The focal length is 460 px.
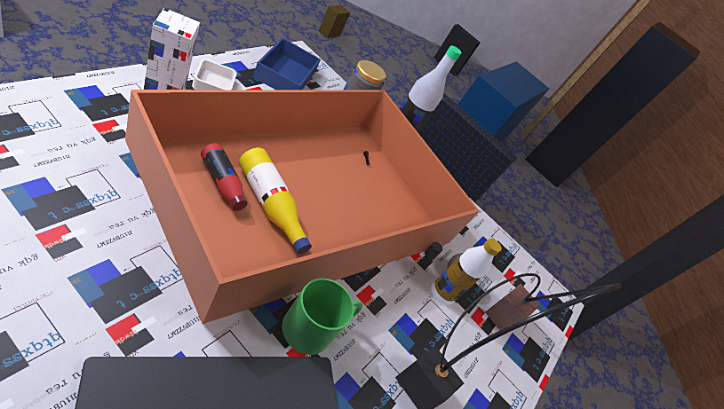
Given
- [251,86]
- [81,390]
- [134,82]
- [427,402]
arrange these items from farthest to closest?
[251,86]
[134,82]
[427,402]
[81,390]

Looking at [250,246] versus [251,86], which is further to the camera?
[251,86]

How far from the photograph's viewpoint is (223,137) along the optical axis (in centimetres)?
98.1

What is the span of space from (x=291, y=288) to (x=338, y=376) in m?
0.162

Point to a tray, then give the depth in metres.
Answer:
(287, 66), 1.268 metres

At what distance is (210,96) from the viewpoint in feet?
2.896

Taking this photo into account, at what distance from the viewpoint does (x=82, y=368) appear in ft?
1.962

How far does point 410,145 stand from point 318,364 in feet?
1.929

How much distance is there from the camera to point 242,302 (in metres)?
0.718

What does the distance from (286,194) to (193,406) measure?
1.296 feet

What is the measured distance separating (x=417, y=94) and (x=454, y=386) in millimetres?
671

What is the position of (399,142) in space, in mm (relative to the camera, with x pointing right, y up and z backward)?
(93, 155, -1151)

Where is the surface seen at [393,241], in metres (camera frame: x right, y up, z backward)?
(0.060, -0.070, -0.871)

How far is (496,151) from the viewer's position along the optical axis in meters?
2.289

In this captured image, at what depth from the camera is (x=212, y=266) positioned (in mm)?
640

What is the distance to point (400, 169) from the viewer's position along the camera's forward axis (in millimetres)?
1164

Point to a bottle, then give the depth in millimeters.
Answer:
[274,196], 861 millimeters

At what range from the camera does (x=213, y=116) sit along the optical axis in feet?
3.045

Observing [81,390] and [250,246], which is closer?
[81,390]
